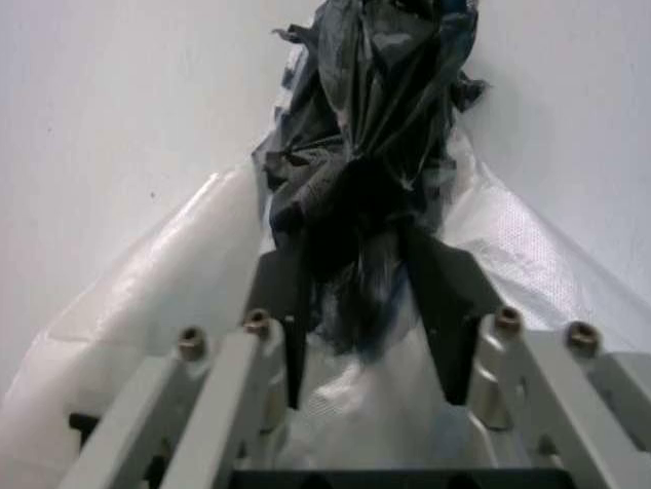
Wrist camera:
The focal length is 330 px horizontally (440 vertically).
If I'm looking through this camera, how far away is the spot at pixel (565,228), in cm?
12.9
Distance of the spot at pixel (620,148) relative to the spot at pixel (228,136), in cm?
17.1
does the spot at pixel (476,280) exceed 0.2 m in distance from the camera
no
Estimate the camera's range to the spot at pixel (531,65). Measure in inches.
5.3
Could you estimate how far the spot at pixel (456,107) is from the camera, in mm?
140
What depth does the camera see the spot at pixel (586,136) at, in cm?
12.8
